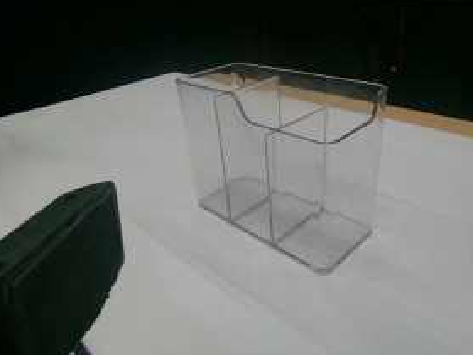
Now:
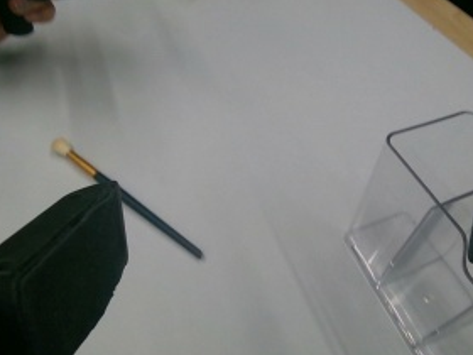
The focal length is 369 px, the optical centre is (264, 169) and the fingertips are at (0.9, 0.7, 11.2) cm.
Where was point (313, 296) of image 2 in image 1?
[178, 249]
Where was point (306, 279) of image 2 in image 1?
[169, 240]
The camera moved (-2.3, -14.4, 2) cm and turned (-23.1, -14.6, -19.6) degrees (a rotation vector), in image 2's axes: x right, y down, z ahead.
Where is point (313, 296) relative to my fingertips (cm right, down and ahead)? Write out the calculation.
In image 1: (178, 249)
Lens distortion: small
With the camera's turn undone = (178, 249) rotated by (23.1, 14.6, 19.6) degrees = (277, 83)
Disparity in y = 83 - 296 = -213 px
Pixels from centre = 83 - 169 = -86 px
Depth = (focal length * move down - pixels from centre * move ahead) / disparity = (369 * (-14.4) - (-86) * 2) / (-213) = (-5313.6 - (-172)) / (-213) = -5141.6 / (-213) = 24.1 cm
Right of the camera = (x - centre x) * depth / focal length = (313 - 264) * 24.1 / 369 = 3.2 cm
Down from the camera = (y - centre y) * depth / focal length = (296 - 169) * 24.1 / 369 = 8.3 cm
From the fingertips = (right, down, depth) - fingertips = (3.2, 8.3, 24.1) - (0.9, 0.7, 11.2) = (2.3, 7.6, 12.9) cm
Between the fingers? no
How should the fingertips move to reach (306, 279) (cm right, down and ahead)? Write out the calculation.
In image 1: (169, 240)
Lens distortion: small
With the camera's turn undone = (169, 240) rotated by (23.1, 14.6, 19.6) degrees = (271, 72)
Disparity in y = 72 - 279 = -207 px
Pixels from centre = 72 - 169 = -97 px
Depth = (focal length * move down - pixels from centre * move ahead) / disparity = (369 * (-14.4) - (-97) * 2) / (-207) = (-5313.6 - (-194)) / (-207) = -5119.6 / (-207) = 24.7 cm
Right of the camera = (x - centre x) * depth / focal length = (306 - 264) * 24.7 / 369 = 2.8 cm
Down from the camera = (y - centre y) * depth / focal length = (279 - 169) * 24.7 / 369 = 7.4 cm
From the fingertips = (right, down, depth) - fingertips = (2.8, 7.4, 24.7) - (0.9, 0.7, 11.2) = (1.9, 6.7, 13.5) cm
Between the fingers? no
